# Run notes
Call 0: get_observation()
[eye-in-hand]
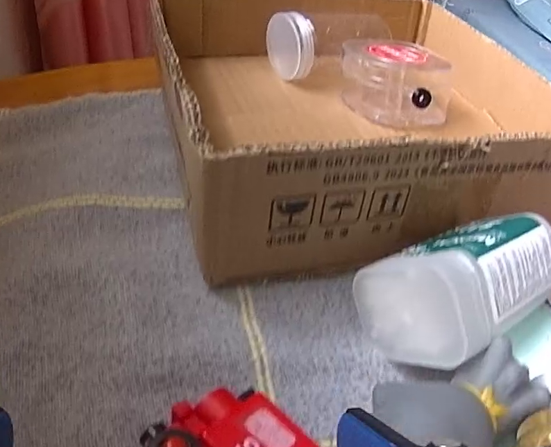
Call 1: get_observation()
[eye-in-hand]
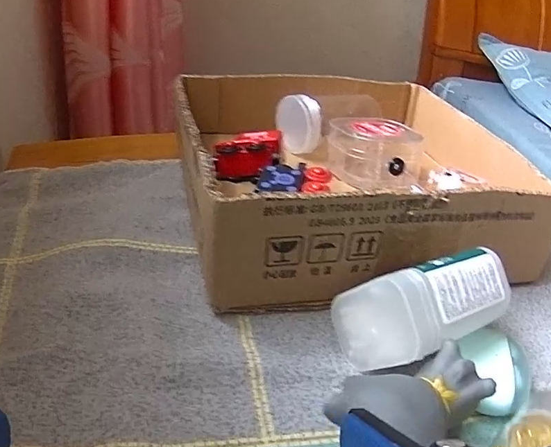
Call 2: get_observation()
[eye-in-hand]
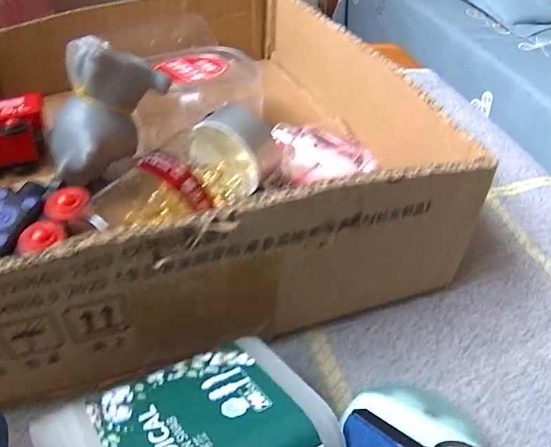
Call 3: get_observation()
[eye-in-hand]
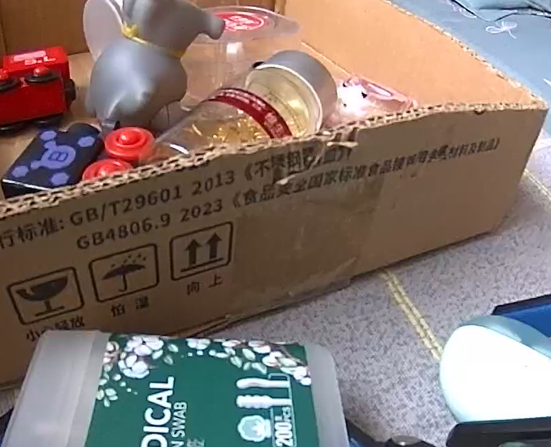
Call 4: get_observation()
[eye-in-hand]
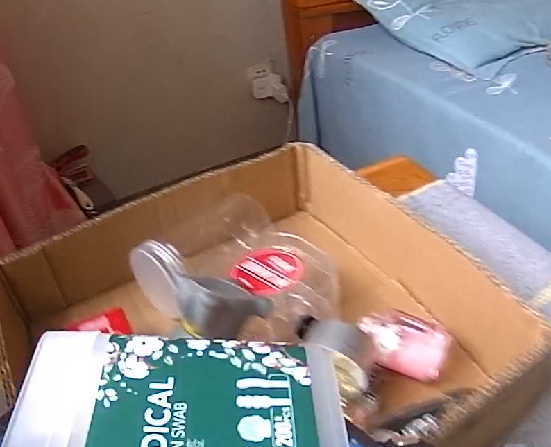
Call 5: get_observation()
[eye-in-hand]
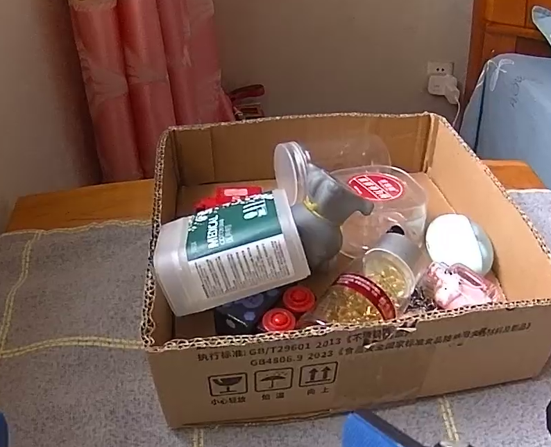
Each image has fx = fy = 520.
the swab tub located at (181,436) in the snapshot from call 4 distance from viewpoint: 10.7 cm
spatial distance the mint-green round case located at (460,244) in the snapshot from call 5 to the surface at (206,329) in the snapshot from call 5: 19.1 cm
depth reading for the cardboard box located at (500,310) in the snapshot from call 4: 26.0 cm
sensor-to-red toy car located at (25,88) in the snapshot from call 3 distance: 23.2 cm
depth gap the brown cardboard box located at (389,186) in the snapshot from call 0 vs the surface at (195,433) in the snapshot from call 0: 6.5 cm
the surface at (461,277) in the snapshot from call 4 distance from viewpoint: 28.3 cm
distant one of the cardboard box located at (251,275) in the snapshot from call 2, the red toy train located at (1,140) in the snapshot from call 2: the red toy train
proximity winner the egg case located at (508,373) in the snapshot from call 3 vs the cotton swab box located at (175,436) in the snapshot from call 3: the cotton swab box
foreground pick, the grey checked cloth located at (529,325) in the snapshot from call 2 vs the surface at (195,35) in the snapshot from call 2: the grey checked cloth located at (529,325) in the snapshot from call 2
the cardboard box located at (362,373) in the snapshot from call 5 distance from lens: 27.1 cm
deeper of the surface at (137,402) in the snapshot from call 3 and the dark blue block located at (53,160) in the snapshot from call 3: the dark blue block located at (53,160) in the snapshot from call 3
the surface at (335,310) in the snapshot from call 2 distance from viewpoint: 21.7 cm
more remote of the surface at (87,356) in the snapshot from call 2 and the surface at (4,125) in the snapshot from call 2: the surface at (4,125) in the snapshot from call 2
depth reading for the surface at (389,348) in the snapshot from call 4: 27.7 cm
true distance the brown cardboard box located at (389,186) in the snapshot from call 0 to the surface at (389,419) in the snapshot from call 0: 10.6 cm
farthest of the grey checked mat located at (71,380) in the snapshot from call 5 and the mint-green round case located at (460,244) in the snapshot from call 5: the mint-green round case
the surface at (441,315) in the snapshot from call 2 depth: 23.4 cm
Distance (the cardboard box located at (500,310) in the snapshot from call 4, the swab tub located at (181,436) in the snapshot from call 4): 20.9 cm
